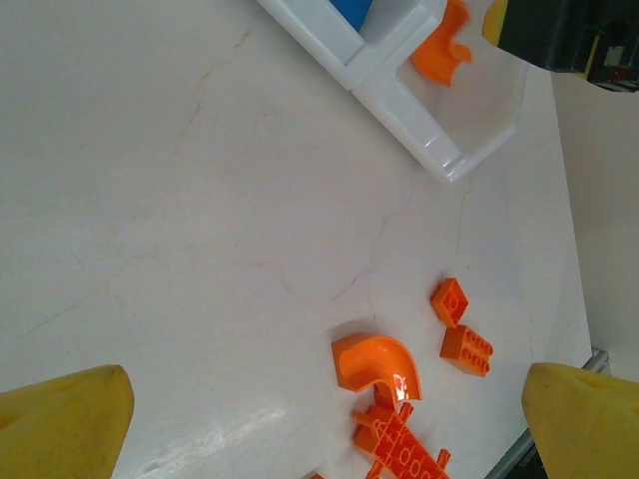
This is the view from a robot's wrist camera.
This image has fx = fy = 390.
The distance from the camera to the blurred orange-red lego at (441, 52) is 0.344 m.
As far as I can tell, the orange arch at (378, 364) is 0.278 m from the camera.
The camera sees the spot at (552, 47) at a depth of 0.217 m.
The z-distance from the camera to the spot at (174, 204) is 0.209 m.
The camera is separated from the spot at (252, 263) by 0.236 m.
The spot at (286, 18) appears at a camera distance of 0.228 m.
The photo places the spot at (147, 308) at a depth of 0.196 m.
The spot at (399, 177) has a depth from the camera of 0.330 m.
